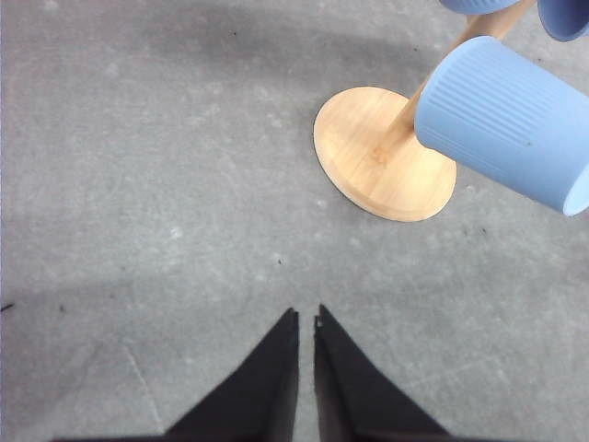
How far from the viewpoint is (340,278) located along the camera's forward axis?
0.338m

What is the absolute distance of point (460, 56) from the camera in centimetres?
25.9

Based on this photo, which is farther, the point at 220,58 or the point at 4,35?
the point at 220,58

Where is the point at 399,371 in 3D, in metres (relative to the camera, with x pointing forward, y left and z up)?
(0.318, -0.071, -0.115)

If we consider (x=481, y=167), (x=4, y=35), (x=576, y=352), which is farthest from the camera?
(x=576, y=352)

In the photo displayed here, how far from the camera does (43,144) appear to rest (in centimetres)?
30.6

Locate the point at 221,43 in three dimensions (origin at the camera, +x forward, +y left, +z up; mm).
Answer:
(413, 84, 174)

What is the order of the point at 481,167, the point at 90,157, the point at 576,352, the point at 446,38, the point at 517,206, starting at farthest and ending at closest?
1. the point at 446,38
2. the point at 517,206
3. the point at 576,352
4. the point at 90,157
5. the point at 481,167

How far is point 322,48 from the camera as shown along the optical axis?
46.2 cm

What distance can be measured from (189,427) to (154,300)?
0.227m

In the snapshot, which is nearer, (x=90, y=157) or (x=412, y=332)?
(x=90, y=157)

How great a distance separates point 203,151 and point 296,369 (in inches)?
10.62

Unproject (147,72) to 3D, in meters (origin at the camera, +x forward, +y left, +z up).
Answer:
(0.367, 0.138, 0.129)

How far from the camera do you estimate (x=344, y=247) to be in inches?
13.93

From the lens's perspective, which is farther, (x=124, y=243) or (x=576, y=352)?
(x=576, y=352)

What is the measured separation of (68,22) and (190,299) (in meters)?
0.268

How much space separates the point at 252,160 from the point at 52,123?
0.152m

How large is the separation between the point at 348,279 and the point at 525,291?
185mm

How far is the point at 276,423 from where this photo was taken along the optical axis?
82 millimetres

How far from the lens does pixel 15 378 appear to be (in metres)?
0.237

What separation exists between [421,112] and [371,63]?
0.760 ft

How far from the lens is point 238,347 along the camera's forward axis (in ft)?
0.942

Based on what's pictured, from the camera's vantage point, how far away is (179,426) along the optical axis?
0.072 m
